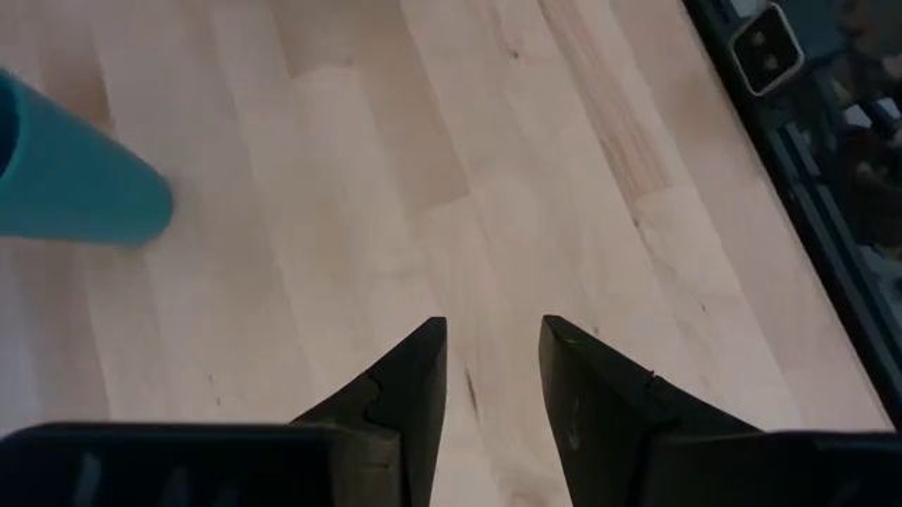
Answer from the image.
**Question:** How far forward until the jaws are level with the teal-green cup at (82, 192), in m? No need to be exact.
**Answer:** 0.14

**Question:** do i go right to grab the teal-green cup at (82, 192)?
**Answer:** No.

